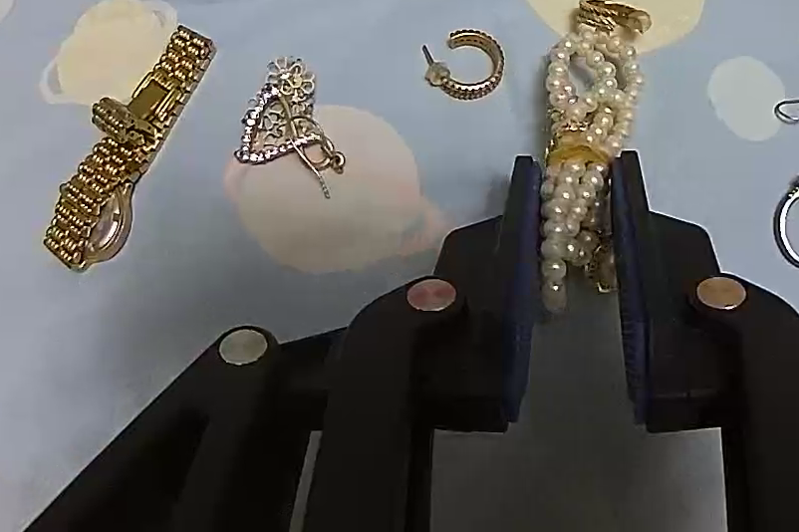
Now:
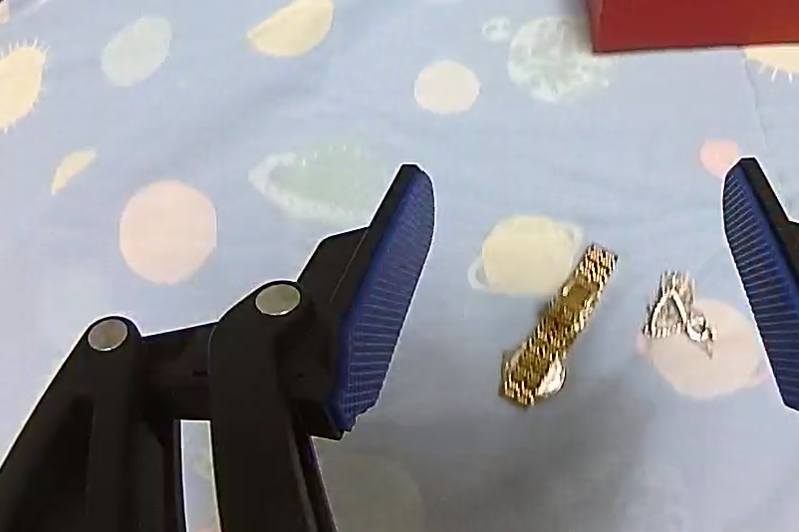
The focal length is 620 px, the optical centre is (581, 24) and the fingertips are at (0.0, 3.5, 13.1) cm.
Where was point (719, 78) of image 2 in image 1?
out of view
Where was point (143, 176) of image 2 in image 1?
out of view
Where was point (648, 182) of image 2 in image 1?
out of view
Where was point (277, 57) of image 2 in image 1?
out of view
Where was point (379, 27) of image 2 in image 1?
out of view
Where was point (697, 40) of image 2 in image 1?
out of view
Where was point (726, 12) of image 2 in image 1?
out of view
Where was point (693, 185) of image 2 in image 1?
out of view
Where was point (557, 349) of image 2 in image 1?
[113, 181]
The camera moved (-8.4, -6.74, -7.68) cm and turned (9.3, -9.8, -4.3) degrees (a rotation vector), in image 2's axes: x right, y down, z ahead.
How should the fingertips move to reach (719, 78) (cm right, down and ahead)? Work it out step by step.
Match in image 1: out of view, so can't triangulate
Depth by eye ≈ 29.0 cm
Right of the camera ≈ 6.6 cm
Down from the camera ≈ 2.6 cm
From the fingertips = (right, down, depth) - fingertips = (6.6, 2.6, 29.0) - (0.0, 3.5, 13.1) = (6.6, -0.9, 15.9) cm
If I closed now, would that point be between the fingertips? no
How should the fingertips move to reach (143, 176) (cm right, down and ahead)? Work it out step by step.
Match in image 1: out of view, so can't triangulate
Depth by eye ≈ 22.2 cm
Right of the camera ≈ -19.7 cm
Down from the camera ≈ 6.9 cm
From the fingertips = (right, down, depth) - fingertips = (-19.7, 6.9, 22.2) - (0.0, 3.5, 13.1) = (-19.7, 3.4, 9.1) cm
If I closed now, would that point be between the fingertips? no
